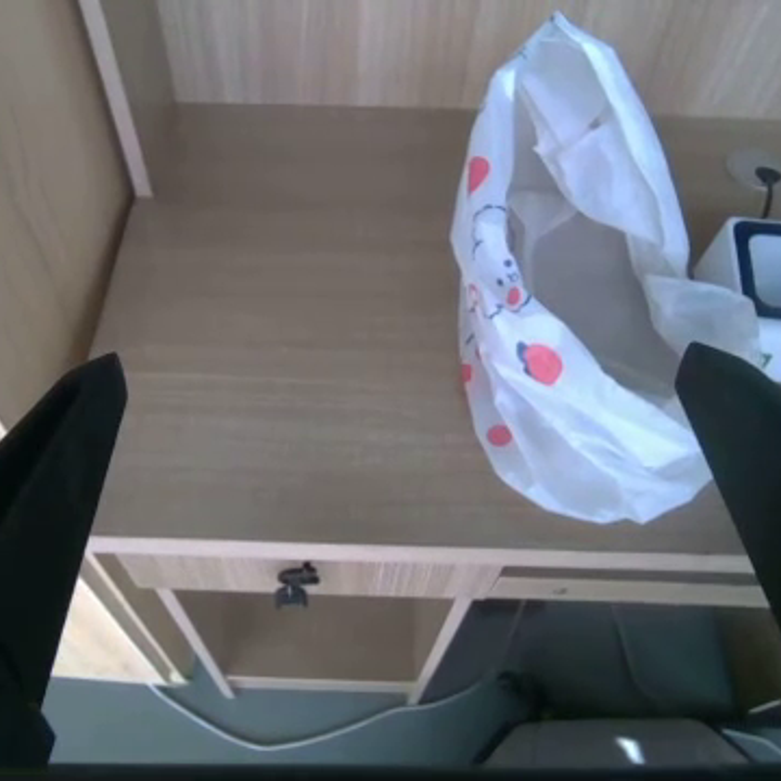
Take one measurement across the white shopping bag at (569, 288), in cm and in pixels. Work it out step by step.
True span: about 27.0 cm
Endpoints: (477, 118), (684, 499)
Apparent span = sqrt((684 - 477)^2 + (499 - 118)^2) = 434 px
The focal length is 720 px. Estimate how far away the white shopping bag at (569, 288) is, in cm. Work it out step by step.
Depth = focal length * true span / apparent span = 720 * 27.0 / 434 = 44.8 cm
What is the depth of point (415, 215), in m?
0.643
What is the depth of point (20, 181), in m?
0.460
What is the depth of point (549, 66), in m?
0.490
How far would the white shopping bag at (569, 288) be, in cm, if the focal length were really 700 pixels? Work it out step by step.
Depth = focal length * true span / apparent span = 700 * 27.0 / 434 = 43.5 cm
